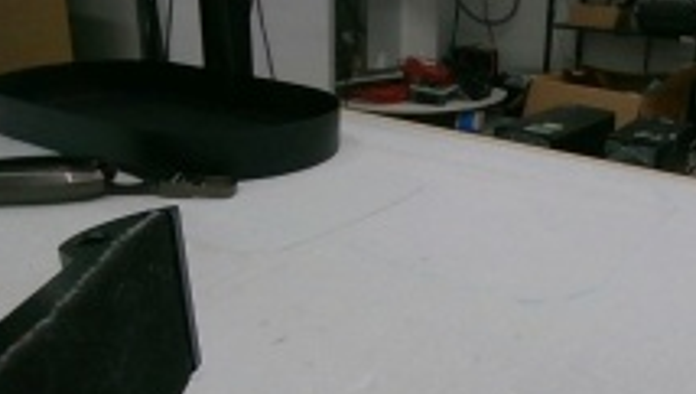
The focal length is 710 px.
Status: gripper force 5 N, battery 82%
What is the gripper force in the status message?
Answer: The gripper force is 5 N.
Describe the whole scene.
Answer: A mostly bare white work surface with a few faint marks fills much of the view, with a dark gripper part at the lower left. A black rounded tray and a dark grey tool-like object sit on the left side. Behind the table is a cluttered room with red items on another surface, cardboard boxes and shelving.
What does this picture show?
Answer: It shows a pale tabletop with a dark, low-sided rounded tray and a dark tool-like object on it, in front of a cluttered room.
The spot at pixel (82, 359) — depth (m)?
Answer: 0.071
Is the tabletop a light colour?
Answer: Yes, it's whitish.
